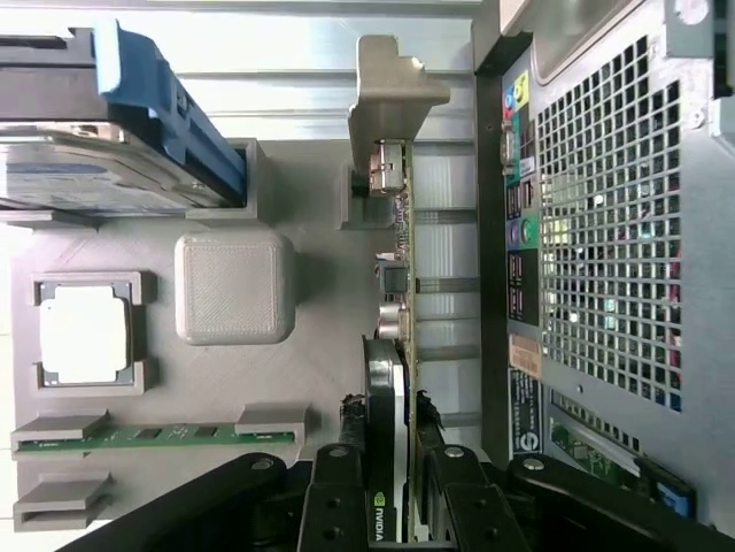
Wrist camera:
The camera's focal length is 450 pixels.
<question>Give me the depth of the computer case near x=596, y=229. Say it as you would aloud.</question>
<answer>Sixteen centimetres</answer>
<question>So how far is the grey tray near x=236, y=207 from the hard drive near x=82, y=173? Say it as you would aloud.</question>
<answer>Eight centimetres</answer>
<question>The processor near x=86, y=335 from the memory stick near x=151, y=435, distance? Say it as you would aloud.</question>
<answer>Six centimetres</answer>
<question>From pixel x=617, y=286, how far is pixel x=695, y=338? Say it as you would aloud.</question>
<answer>Four centimetres</answer>
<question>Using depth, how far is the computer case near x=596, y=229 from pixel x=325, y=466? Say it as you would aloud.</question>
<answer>Thirteen centimetres</answer>
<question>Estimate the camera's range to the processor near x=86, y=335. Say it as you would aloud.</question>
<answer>Twenty-three centimetres</answer>
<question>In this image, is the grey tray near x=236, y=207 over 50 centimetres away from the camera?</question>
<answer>No</answer>
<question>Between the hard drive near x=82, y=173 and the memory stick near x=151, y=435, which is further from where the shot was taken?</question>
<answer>The memory stick</answer>
